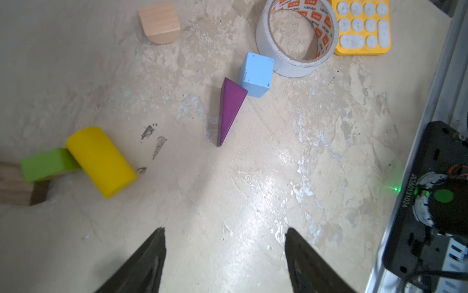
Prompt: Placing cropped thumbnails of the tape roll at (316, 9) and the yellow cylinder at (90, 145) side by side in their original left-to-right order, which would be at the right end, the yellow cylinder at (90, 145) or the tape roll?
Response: The tape roll.

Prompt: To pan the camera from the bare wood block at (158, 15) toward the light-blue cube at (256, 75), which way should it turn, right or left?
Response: Right.

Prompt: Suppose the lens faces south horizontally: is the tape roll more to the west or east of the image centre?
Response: West.

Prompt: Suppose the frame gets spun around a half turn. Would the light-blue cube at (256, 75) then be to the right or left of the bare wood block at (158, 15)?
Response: Left.

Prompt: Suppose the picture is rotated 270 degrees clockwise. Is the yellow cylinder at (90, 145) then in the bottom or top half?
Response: Bottom.

